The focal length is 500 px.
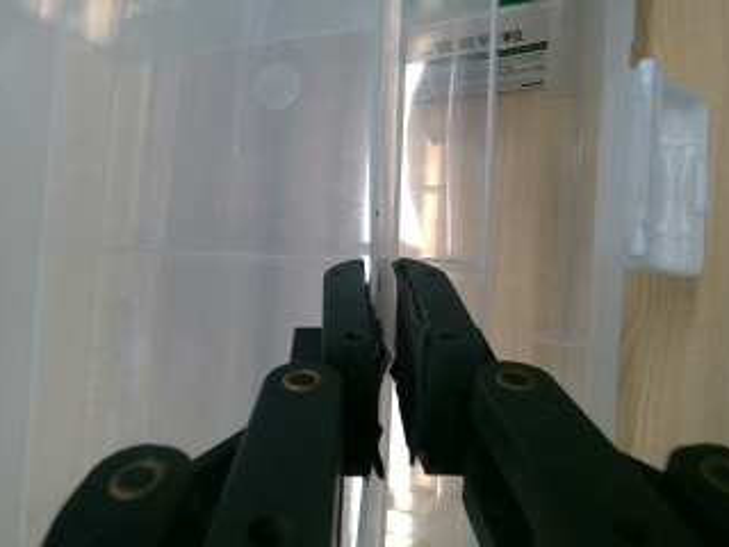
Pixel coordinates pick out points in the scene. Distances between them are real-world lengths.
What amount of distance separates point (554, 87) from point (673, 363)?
0.145 meters

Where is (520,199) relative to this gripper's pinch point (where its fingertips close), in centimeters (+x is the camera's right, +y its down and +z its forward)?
(7.9, -4.6, 14.9)

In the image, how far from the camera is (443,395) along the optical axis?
0.262 feet

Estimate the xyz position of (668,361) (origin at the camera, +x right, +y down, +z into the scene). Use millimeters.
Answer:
(141, 41, 238)

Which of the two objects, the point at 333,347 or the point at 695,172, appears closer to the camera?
the point at 333,347

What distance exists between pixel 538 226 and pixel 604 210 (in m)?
0.097

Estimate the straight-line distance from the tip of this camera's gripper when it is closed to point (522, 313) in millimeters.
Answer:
166

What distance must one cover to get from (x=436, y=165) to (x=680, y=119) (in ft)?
0.390

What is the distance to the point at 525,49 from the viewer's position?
22.8 centimetres

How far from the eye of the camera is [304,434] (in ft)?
0.200

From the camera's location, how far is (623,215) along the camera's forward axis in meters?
0.160

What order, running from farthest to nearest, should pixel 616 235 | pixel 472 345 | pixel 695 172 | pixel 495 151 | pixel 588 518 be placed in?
1. pixel 495 151
2. pixel 695 172
3. pixel 616 235
4. pixel 472 345
5. pixel 588 518

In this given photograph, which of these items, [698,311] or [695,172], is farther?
[698,311]

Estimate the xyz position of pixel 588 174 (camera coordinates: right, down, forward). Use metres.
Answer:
(0.111, -0.049, 0.252)

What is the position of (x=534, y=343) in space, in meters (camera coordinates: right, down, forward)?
(0.085, 0.035, 0.257)

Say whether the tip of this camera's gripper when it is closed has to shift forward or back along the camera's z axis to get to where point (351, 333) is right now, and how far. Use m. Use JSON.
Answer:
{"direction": "back", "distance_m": 0.030}

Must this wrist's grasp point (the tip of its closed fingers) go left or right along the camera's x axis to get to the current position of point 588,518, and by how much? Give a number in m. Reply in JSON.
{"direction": "right", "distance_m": 0.020}

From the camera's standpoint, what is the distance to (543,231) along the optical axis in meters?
0.259

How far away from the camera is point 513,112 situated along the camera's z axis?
0.873 feet

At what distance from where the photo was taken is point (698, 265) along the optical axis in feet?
0.622

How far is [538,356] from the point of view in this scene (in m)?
0.255

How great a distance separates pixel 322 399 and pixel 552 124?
237mm

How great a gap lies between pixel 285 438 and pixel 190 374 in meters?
0.198

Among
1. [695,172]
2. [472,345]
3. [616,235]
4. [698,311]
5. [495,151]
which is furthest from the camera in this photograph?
[495,151]

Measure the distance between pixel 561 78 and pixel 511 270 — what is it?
0.317 ft

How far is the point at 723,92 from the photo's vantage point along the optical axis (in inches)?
9.34

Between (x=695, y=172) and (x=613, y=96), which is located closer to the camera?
(x=613, y=96)
